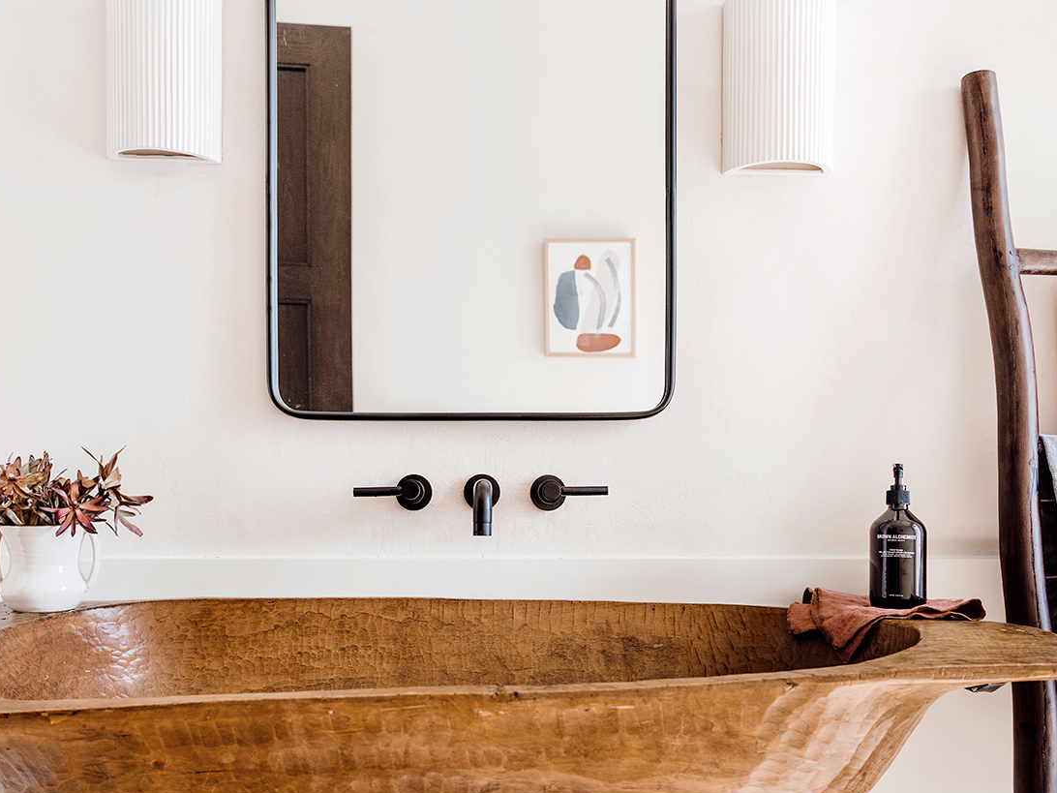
Given pixel (721, 205) and the white ceramic pitcher, return the one closer to the camera.
Answer:
The white ceramic pitcher.
If you stretched a string from the black glass pump bottle @ (897, 552) straight to the rust colored linen cloth @ (862, 617), how long would it be? (in meters)
Answer:
0.14 m.
Depth estimate for the black glass pump bottle, please. (in meters)
Answer:
1.26 m.
For this image, determine the depth of the sink basin interior. (in meters)
Answer:
1.33 m.
